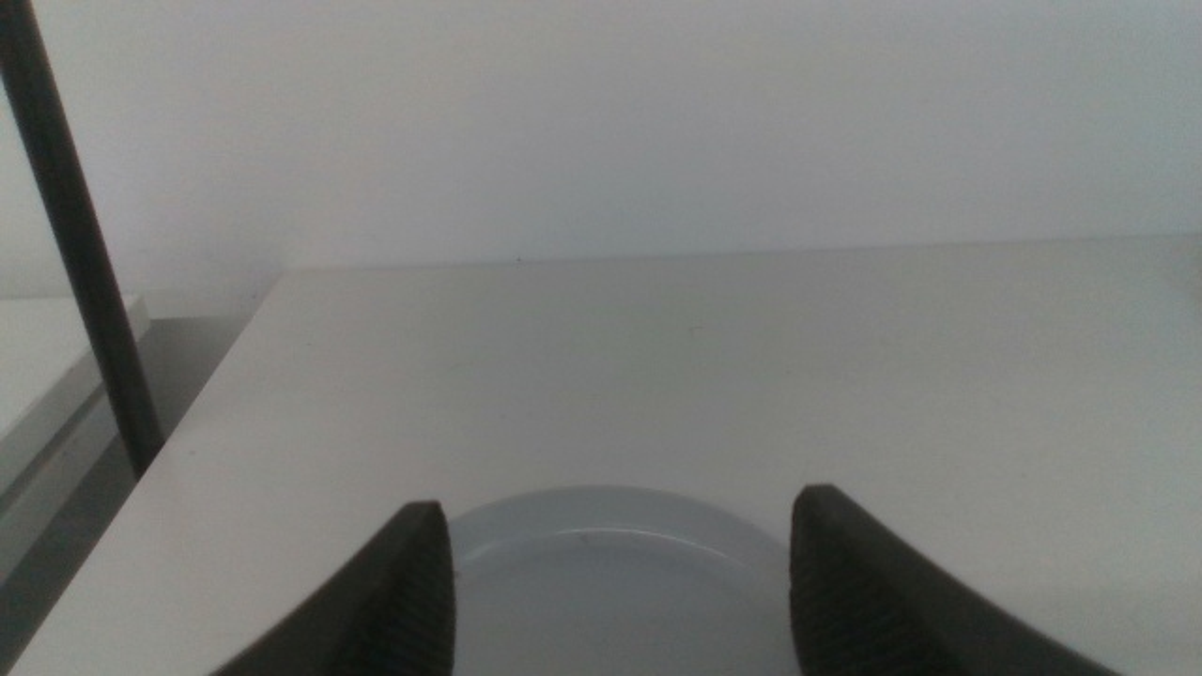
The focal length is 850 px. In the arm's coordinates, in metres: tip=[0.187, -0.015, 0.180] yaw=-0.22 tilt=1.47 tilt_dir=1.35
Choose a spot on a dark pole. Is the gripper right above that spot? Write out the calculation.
Dark pole: pixel (77, 224)
Where the gripper would land: below the picture
Error right in the picture ≈ -0.241 m
Error up in the picture ≈ 0.282 m
Picture right, in the arm's axes = (cos(yaw), sin(yaw)) = (cos(-0.22), sin(-0.22)) = (0.976, -0.218)
Picture up, in the arm's axes = (-sin(yaw), cos(yaw)) = (0.218, 0.976)
Move = error right × picture right + error up × picture up = -0.241 × (0.976, -0.218) + 0.282 × (0.218, 0.976) = (-0.174, 0.328) m
Goal = tip + move = (0.187, -0.015) + (-0.174, 0.328) = (0.013, 0.313) m
Distance to move = √((-0.174)² + 0.328²) = 0.371 m
Lined up (within 0.02 m)? 0.371 ≥ 0.02, so no
